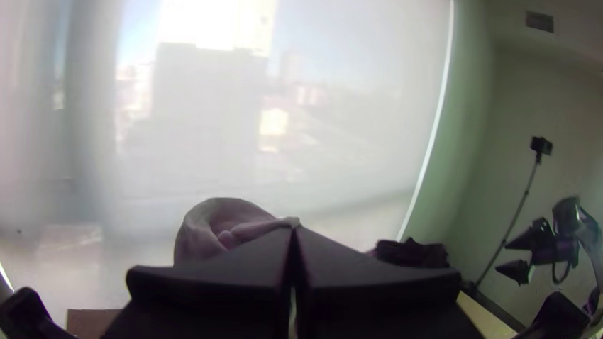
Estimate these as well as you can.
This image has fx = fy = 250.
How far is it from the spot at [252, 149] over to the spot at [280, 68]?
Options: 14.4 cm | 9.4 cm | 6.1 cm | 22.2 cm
22.2 cm
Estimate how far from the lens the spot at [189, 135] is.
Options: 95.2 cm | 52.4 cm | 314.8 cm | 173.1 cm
52.4 cm
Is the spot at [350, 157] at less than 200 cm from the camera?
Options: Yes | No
Yes
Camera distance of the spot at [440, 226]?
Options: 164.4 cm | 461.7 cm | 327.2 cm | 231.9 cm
164.4 cm
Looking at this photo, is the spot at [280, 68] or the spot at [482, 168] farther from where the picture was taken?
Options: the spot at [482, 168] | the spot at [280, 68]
the spot at [482, 168]
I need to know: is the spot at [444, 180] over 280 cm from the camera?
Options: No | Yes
No
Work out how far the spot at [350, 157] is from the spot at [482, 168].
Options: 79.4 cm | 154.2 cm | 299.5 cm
154.2 cm
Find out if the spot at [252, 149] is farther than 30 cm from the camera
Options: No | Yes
Yes
